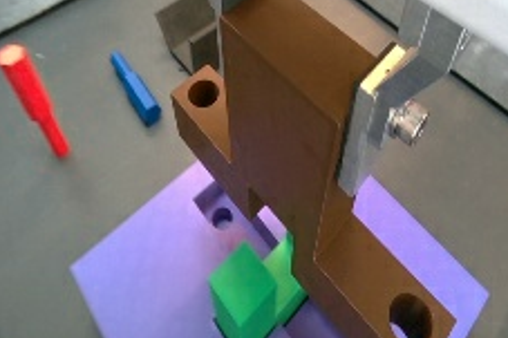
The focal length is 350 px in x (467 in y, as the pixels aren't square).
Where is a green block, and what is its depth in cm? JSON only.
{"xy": [242, 289], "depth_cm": 20.6}
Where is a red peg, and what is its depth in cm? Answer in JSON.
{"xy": [16, 63], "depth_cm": 30.7}
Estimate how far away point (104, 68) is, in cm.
45.3
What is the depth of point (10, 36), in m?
0.477
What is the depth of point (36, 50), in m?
0.466
